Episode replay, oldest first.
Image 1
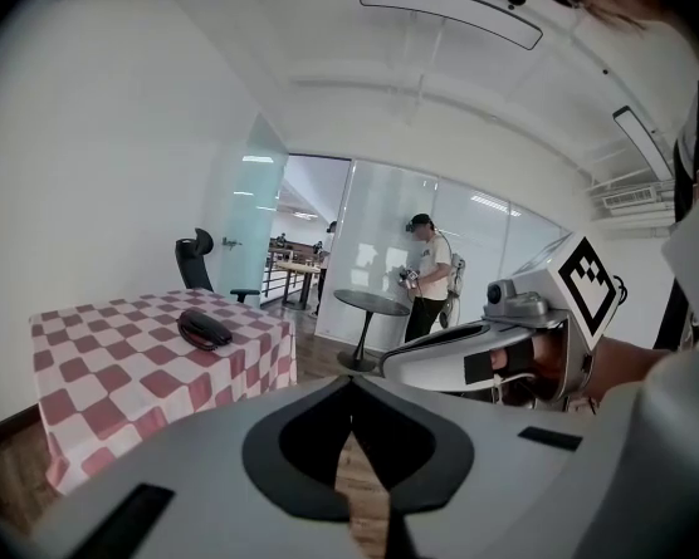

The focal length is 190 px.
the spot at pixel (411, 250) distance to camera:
231 centimeters
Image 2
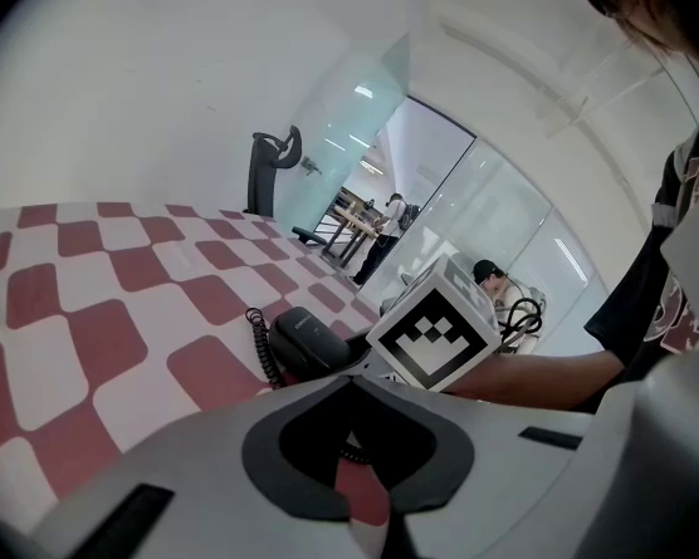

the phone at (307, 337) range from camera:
19 centimeters
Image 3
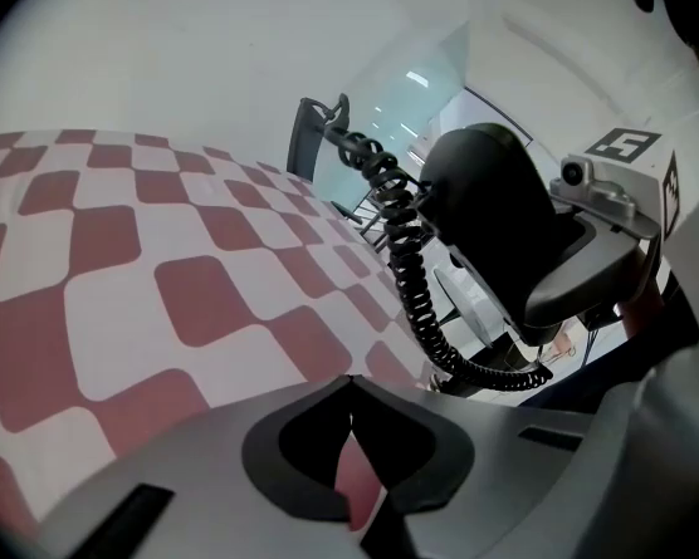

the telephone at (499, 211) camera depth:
6 centimeters
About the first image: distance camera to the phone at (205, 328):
46 centimeters
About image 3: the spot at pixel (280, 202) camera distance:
34 centimeters
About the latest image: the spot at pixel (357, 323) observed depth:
25 centimeters
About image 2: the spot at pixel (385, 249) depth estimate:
238 centimeters
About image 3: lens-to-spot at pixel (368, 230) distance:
321 centimeters
